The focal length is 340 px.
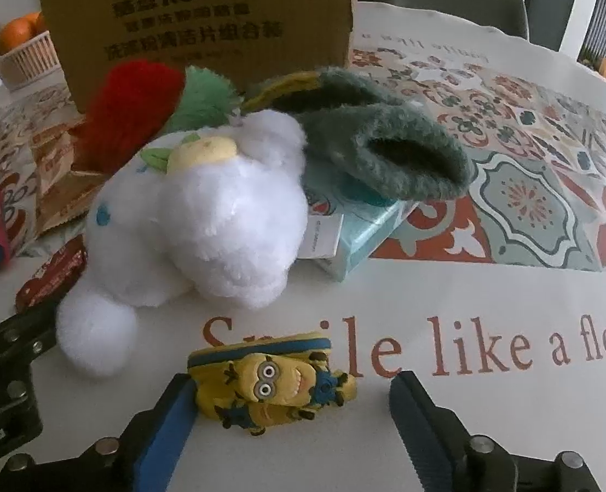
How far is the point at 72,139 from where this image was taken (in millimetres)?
166

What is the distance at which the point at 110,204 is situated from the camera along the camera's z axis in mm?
109

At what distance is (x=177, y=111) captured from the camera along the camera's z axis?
15.1cm

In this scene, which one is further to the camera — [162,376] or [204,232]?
[162,376]

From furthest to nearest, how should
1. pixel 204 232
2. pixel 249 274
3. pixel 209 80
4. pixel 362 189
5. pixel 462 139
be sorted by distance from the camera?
pixel 462 139, pixel 209 80, pixel 362 189, pixel 249 274, pixel 204 232

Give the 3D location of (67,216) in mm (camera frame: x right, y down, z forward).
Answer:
(-138, -22, 164)

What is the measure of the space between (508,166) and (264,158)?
0.190 m

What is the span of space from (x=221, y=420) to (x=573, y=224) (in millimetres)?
239

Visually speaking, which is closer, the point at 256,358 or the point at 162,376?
the point at 256,358

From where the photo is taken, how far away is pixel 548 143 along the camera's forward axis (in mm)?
235

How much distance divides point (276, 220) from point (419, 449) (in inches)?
3.13

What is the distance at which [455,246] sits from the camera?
160 millimetres

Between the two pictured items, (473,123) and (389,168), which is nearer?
(389,168)

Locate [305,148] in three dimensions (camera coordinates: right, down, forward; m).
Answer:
(0.001, -0.034, 0.112)

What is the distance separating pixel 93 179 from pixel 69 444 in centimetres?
14.3

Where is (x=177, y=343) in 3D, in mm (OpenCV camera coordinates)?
(-52, 40, 128)

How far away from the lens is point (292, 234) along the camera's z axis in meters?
0.106

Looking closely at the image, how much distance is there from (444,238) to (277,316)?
9.4cm

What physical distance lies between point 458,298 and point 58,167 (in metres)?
0.229

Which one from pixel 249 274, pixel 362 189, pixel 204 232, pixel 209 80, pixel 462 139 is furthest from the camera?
pixel 462 139

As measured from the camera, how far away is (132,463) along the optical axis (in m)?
0.058

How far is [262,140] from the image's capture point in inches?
4.10

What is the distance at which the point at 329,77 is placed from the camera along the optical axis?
12.4cm
